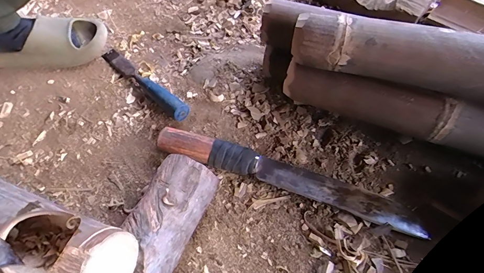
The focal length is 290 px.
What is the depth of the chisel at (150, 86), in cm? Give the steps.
Opposite edges: (105, 53), (186, 116)
Actual size ≈ 16.7 cm
Size in the image = √((186 − 105)² + (116 − 53)²) = 103 px
Depth = focal length × actual size / size in the image = 290 × 16.7 / 103 = 47.0 cm
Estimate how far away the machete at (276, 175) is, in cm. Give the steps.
Opposite edges: (158, 135), (422, 226)
Actual size ≈ 35.4 cm
Size in the image = √((422 − 158)² + (226 − 135)²) = 279 px
Depth = focal length × actual size / size in the image = 290 × 35.4 / 279 = 36.8 cm
